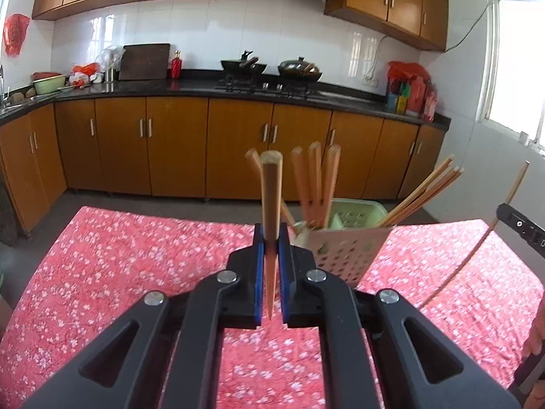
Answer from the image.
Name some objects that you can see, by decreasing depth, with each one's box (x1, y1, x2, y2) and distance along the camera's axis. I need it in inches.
1. red plastic bag: [387, 61, 431, 83]; 66.0 in
2. red bottle: [171, 50, 182, 79]; 59.0 in
3. dark cutting board: [119, 43, 170, 80]; 57.1 in
4. gas stove: [215, 74, 327, 101]; 56.3 in
5. red plastic bag: [72, 63, 100, 76]; 52.7 in
6. plastic utensil basket: [294, 199, 392, 287]; 11.2 in

